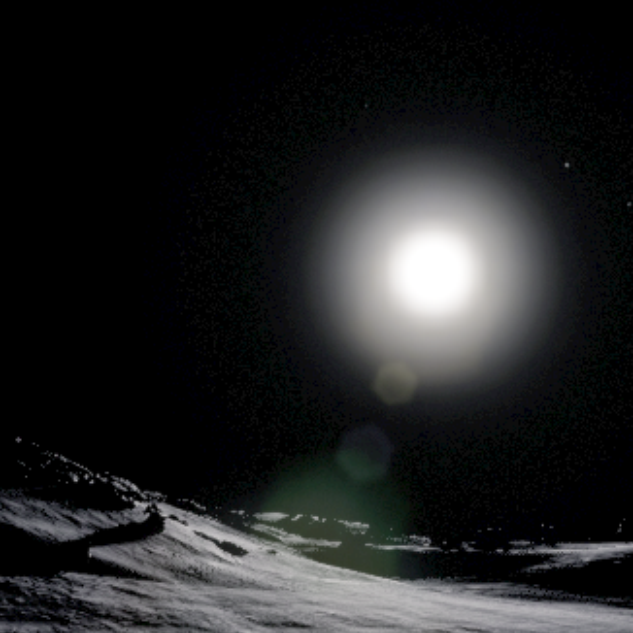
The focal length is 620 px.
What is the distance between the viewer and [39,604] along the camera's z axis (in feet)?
32.2

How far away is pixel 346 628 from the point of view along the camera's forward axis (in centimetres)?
1080

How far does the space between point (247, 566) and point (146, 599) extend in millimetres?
8576

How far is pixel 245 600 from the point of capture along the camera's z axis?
12977mm

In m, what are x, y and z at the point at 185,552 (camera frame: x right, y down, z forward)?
(-3.87, 7.33, 18.18)

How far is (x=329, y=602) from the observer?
13.9 meters

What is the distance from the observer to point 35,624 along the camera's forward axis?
28.8 ft

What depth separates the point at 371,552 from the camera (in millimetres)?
28792

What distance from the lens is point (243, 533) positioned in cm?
3090

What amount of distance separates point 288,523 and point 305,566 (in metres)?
37.6

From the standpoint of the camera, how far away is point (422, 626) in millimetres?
11481

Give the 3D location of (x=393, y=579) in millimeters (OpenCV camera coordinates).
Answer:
(3080, 10774, 23149)

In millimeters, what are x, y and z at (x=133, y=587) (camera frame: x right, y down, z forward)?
(-3832, 5898, 12788)

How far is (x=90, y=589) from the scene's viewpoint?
11.6 meters

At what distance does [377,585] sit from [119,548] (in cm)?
795

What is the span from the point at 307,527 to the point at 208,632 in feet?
164
